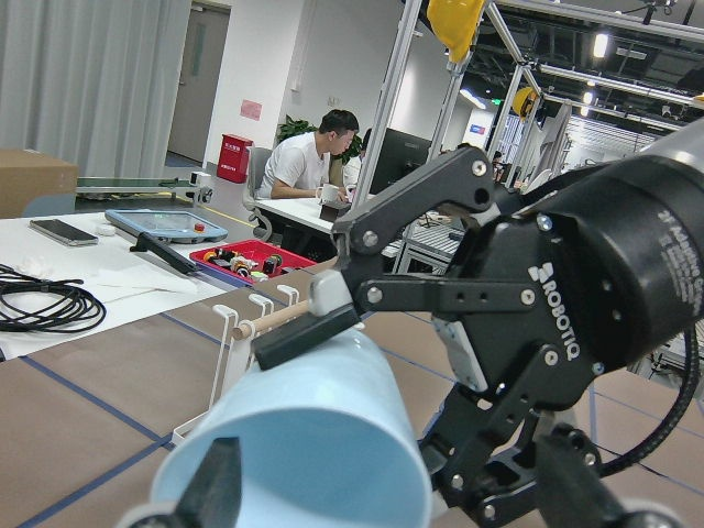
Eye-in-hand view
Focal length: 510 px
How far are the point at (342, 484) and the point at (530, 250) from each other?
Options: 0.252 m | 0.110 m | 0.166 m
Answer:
0.110 m
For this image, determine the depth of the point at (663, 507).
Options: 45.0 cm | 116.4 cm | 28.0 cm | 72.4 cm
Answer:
72.4 cm
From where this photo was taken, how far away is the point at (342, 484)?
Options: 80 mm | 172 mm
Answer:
172 mm
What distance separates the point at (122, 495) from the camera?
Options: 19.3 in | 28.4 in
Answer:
19.3 in
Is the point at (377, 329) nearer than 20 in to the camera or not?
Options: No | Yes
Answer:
No
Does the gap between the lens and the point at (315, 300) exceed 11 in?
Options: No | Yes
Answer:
No
